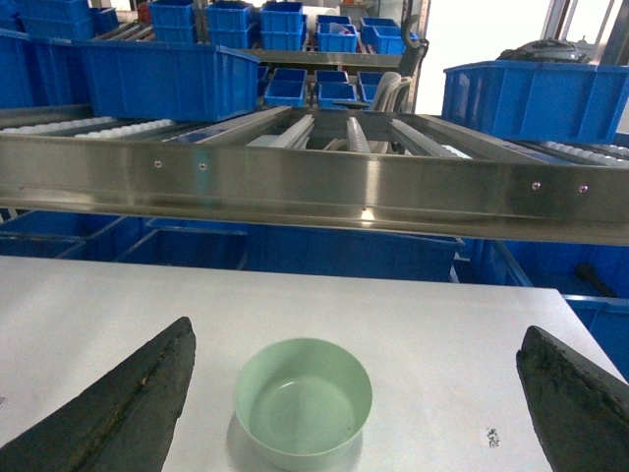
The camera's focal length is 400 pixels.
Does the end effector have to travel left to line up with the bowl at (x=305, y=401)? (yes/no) Yes
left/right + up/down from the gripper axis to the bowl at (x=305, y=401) The gripper should go 1 in to the left and 10 in down.
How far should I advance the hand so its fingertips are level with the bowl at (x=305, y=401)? It's 7 in.
